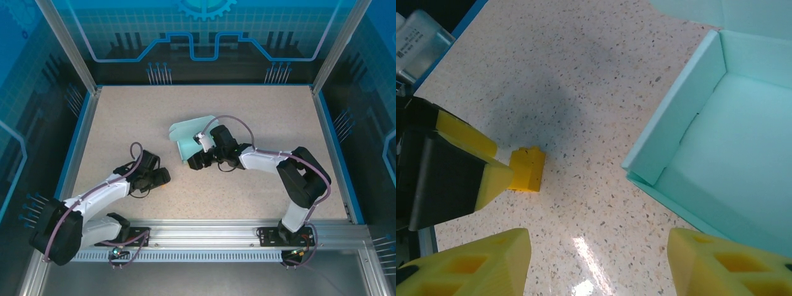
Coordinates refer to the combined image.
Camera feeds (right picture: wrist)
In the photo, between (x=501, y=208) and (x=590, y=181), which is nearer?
(x=590, y=181)

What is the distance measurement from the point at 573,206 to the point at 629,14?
7.68 inches

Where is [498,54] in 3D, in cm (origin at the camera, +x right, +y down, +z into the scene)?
(-13.9, -14.0, 35.0)

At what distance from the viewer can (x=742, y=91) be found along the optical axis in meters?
0.16

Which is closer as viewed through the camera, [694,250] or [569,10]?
[694,250]

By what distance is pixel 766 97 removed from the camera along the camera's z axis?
154mm

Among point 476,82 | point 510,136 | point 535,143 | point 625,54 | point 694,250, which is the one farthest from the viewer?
point 476,82

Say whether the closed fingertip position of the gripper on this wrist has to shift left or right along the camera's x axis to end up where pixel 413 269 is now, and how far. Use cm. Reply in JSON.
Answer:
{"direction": "left", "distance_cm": 4.9}

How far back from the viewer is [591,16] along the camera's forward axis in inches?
10.66

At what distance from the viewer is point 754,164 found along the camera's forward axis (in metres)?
0.15

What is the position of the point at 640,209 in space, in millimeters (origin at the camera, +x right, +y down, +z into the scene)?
(33, 42, 173)

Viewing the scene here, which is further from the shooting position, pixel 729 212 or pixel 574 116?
pixel 574 116

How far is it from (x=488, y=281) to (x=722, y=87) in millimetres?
179

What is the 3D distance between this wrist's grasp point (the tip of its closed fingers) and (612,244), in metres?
0.09

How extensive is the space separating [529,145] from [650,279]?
0.17 meters

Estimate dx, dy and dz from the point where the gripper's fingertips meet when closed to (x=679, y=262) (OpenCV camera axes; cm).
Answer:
(2.7, 0.4, -1.1)

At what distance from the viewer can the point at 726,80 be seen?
0.17m

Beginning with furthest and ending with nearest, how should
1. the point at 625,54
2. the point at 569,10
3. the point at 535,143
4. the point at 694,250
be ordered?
the point at 569,10 > the point at 535,143 > the point at 625,54 > the point at 694,250

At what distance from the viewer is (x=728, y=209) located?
0.14m

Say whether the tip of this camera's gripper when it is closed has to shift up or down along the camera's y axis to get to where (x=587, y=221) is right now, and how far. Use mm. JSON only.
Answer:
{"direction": "down", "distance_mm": 21}

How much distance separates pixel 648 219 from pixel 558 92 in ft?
0.53

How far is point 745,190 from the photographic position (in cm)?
14.4

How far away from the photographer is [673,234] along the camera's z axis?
87 mm

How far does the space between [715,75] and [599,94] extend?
101 mm

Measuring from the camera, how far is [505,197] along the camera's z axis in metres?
0.25

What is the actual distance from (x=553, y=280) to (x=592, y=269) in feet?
0.12

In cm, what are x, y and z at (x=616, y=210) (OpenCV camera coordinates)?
(1.6, 4.5, 18.2)
